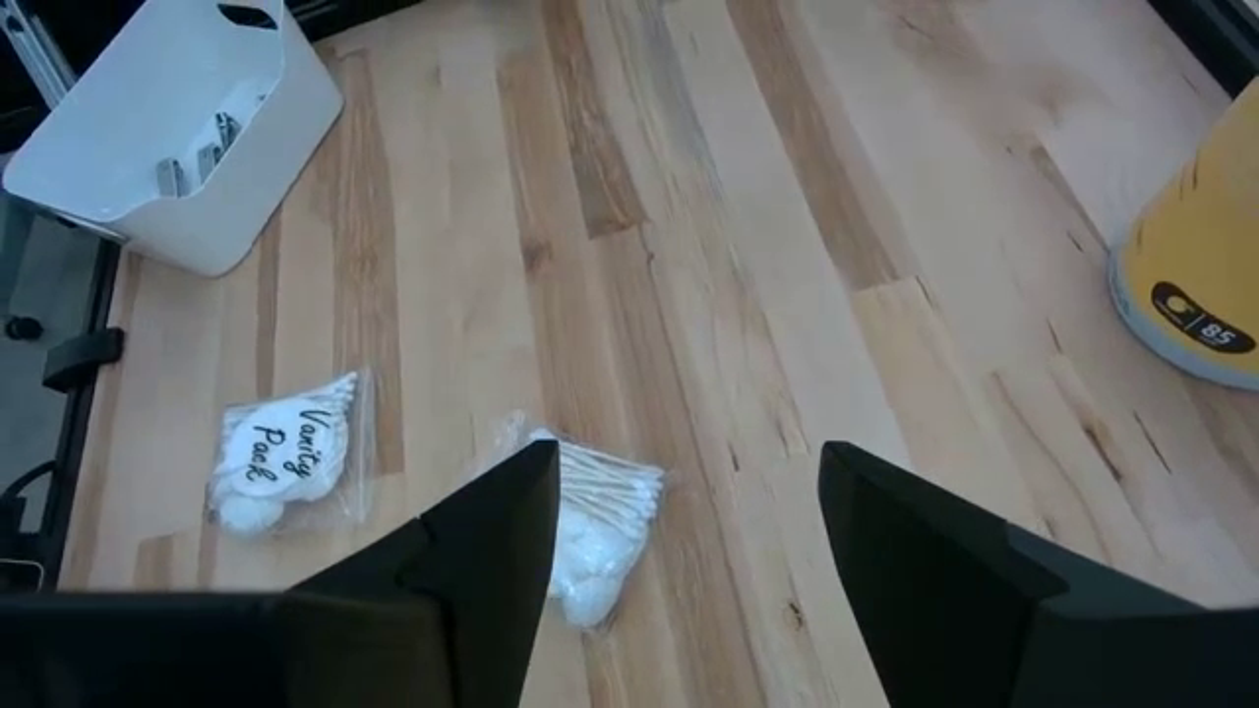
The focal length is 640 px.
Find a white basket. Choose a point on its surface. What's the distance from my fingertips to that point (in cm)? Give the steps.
Where the fingertips would meet: pixel (694, 466), depth ≈ 10.9 cm
White basket: pixel (189, 65), depth ≈ 49.2 cm
Ahead = object depth − fingertip depth = 49.2 − 10.9 = 38.3 cm
Right of the fingertips ≈ -35.5 cm
Down from the fingertips ≈ -24.5 cm
Distance = √(ahead² + right² + down²) = √(38.3² + (-35.5)² + (-24.5)²) = 57.7 cm
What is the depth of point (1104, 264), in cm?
32.0
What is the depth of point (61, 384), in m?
0.445
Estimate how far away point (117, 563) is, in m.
0.378
